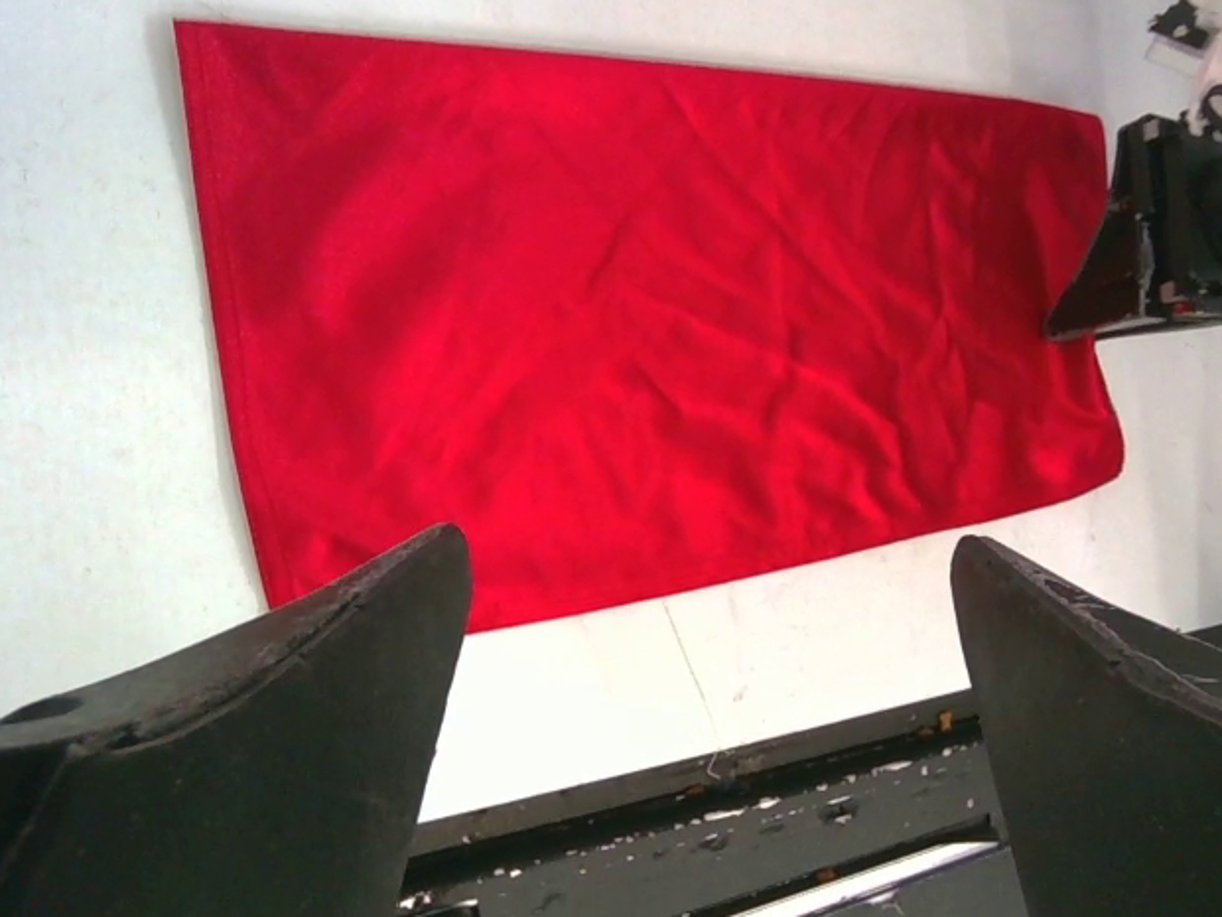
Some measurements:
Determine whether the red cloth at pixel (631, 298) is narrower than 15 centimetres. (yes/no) No.
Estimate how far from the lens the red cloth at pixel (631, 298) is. About 373 millimetres.
